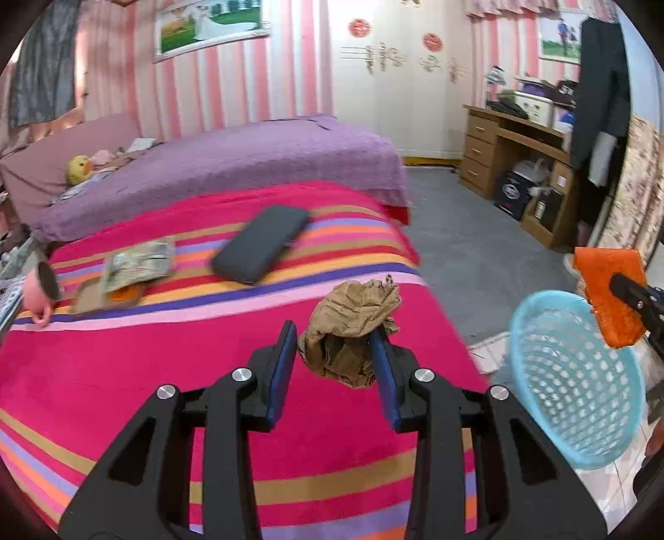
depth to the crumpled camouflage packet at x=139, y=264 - 10.9 inches
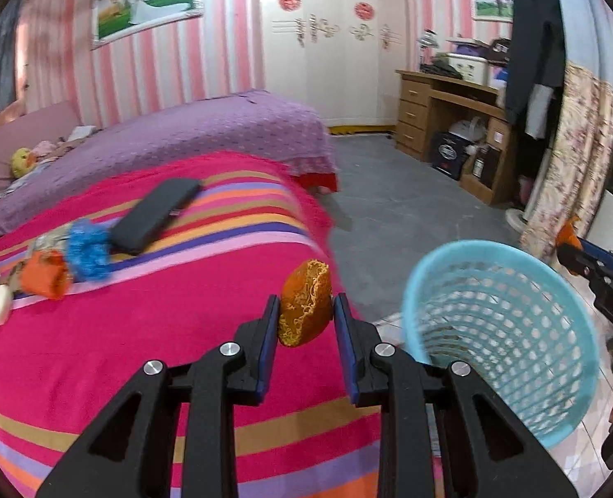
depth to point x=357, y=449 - 4.3 inches
